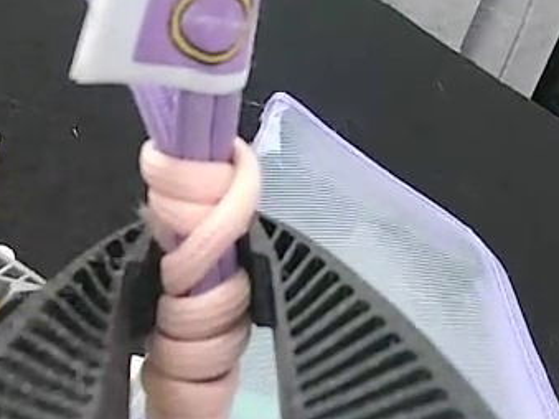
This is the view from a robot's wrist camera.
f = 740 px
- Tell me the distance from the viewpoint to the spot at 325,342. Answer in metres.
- About 0.100 metres.
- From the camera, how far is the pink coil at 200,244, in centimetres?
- About 11.9 centimetres.
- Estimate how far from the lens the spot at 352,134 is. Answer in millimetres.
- About 374 millimetres.
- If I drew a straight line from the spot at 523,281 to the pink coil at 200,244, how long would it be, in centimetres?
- About 26.5 centimetres.
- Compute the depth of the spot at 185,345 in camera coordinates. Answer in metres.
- About 0.127 metres.
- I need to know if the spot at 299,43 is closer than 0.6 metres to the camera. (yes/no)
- Yes.
